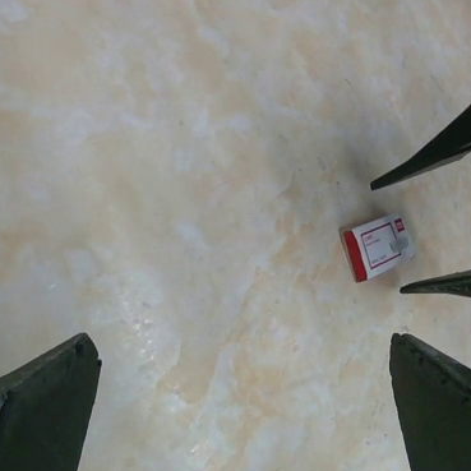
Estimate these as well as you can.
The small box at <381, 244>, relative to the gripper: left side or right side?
right
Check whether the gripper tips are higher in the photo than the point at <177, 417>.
yes
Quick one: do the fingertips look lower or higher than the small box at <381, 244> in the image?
lower
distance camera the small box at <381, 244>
approximately 37.1 centimeters
